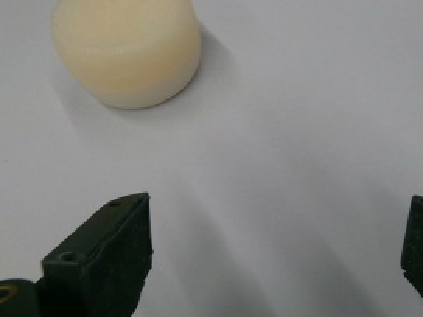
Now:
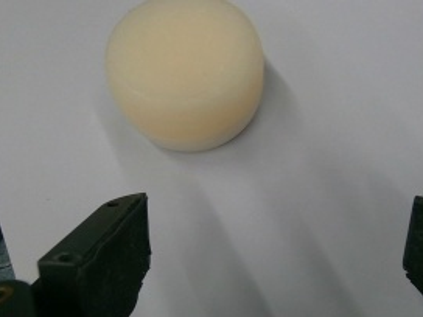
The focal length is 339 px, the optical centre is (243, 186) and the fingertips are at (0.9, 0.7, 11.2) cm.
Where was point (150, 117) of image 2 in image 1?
[93, 69]
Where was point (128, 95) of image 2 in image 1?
[71, 50]
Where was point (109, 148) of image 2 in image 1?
[66, 117]
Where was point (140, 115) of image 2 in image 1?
[84, 69]
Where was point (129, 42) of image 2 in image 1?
[73, 8]
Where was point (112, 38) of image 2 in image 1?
[58, 7]
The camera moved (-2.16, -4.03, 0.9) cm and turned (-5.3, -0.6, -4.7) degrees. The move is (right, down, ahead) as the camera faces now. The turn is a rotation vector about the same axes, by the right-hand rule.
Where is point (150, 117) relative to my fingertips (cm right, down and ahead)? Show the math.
Same point in image 1: (93, 69)
Lens distortion: small
Without the rotation = (93, 69) rotated by (5.3, 0.6, 4.7) degrees = (103, 21)
Parallax in y = 21 - 117 = -96 px
Pixels from centre = 21 - 186 = -165 px
Depth = (focal length * move down - pixels from centre * move ahead) / parallax = (339 * (-4.03) - (-165) * 0.9) / (-96) = (-1366.17 - (-148.5)) / (-96) = -1217.67 / (-96) = 12.7 cm
Right of the camera = (x - centre x) * depth / focal length = (150 - 243) * 12.7 / 339 = -3.5 cm
Down from the camera = (y - centre y) * depth / focal length = (117 - 186) * 12.7 / 339 = -2.6 cm
Offset = (right, down, depth) - fingertips = (-3.5, -2.6, 12.7) - (0.9, 0.7, 11.2) = (-4.4, -3.3, 1.5) cm
If I closed now, would that point be between the fingertips? no
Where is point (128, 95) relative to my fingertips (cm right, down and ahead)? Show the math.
Same point in image 1: (71, 50)
Lens distortion: small
Without the rotation = (71, 50) rotated by (5.3, 0.6, 4.7) degrees = (81, -1)
Parallax in y = -1 - 95 = -96 px
Pixels from centre = -1 - 186 = -187 px
Depth = (focal length * move down - pixels from centre * move ahead) / parallax = (339 * (-4.03) - (-187) * 0.9) / (-96) = (-1366.17 - (-168.3)) / (-96) = -1197.87 / (-96) = 12.5 cm
Right of the camera = (x - centre x) * depth / focal length = (128 - 243) * 12.5 / 339 = -4.2 cm
Down from the camera = (y - centre y) * depth / focal length = (95 - 186) * 12.5 / 339 = -3.4 cm
Offset = (right, down, depth) - fingertips = (-4.2, -3.4, 12.5) - (0.9, 0.7, 11.2) = (-5.1, -4.1, 1.3) cm
If I closed now, would that point be between the fingertips? no
